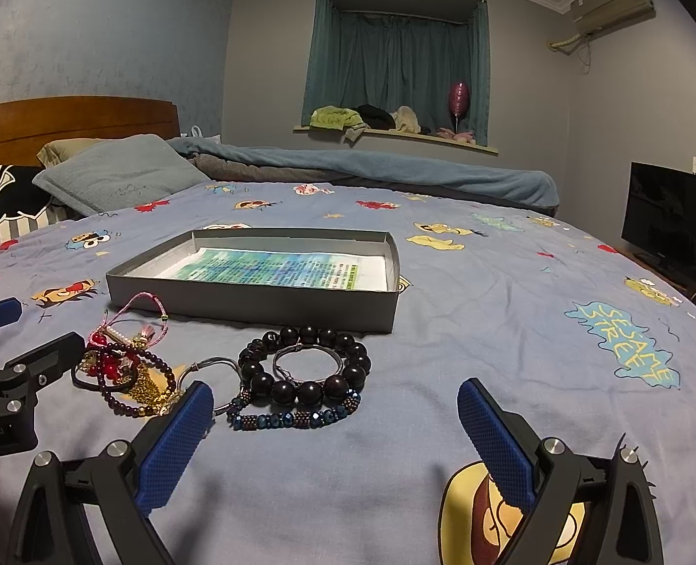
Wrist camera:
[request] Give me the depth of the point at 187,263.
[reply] 37.6 cm.
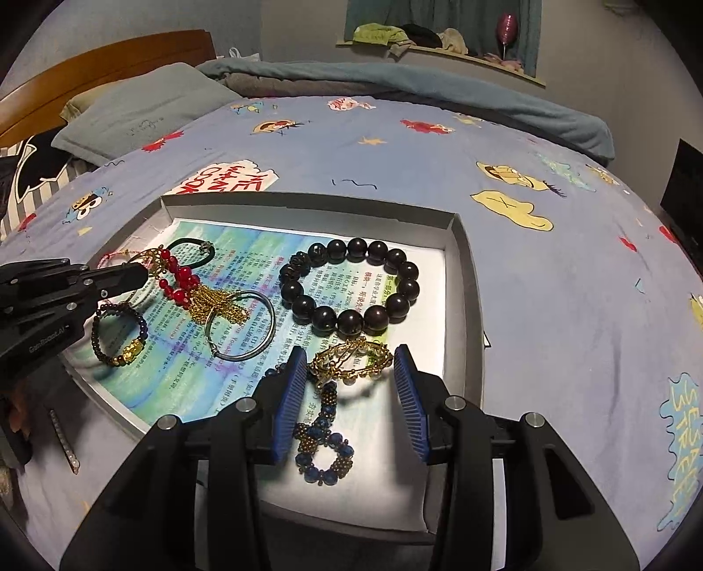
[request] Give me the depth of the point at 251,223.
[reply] 22.5 cm.
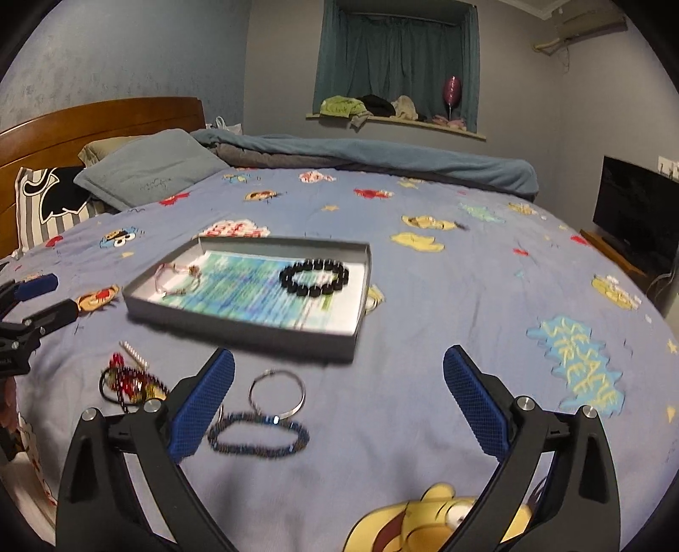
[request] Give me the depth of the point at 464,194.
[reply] 86.3 cm.
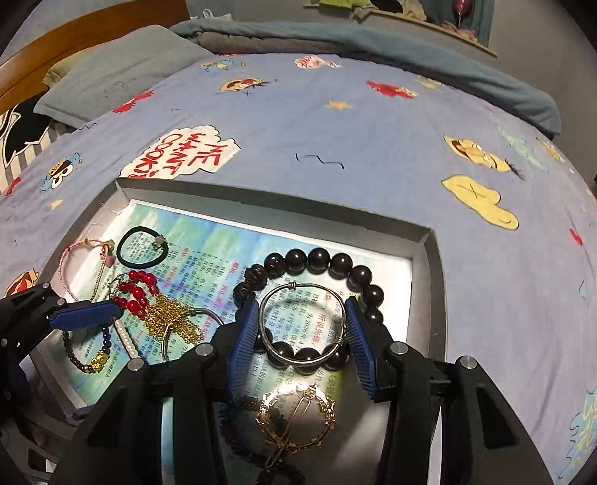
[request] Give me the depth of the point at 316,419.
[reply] 9.7 cm.
